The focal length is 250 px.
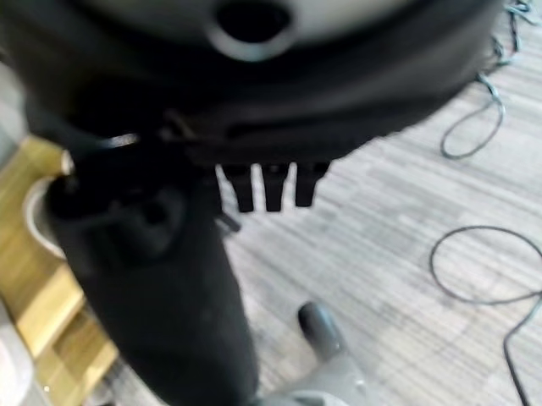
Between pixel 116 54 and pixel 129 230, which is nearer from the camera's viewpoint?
pixel 116 54

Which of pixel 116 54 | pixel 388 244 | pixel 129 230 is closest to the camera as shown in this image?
pixel 116 54

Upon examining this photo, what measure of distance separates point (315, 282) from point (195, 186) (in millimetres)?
530

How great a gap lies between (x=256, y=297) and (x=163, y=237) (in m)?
0.563

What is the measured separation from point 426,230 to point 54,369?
85.7 cm

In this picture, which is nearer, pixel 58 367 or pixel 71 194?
pixel 71 194

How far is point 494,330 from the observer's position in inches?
17.57

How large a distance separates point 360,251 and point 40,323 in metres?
0.591

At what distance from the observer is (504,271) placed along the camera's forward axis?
472 millimetres

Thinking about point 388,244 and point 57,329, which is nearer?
point 57,329

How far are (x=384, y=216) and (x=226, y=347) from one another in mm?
551

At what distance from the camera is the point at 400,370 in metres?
0.467

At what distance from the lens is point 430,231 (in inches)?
21.03

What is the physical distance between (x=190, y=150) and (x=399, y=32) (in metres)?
0.051

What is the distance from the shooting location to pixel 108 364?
547mm

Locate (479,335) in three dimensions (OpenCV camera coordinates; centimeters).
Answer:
(37.7, 22.4, 45.1)

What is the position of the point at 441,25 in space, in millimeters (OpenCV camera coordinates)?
(28, -31, 42)

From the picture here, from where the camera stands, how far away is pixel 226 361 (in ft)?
0.312

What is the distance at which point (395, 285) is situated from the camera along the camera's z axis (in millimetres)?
517

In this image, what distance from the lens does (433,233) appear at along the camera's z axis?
532mm

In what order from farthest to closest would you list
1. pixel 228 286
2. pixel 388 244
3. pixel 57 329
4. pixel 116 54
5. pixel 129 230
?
pixel 388 244, pixel 57 329, pixel 228 286, pixel 129 230, pixel 116 54

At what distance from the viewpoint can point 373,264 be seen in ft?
1.779

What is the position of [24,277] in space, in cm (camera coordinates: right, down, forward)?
(-43.2, 11.8, 44.3)
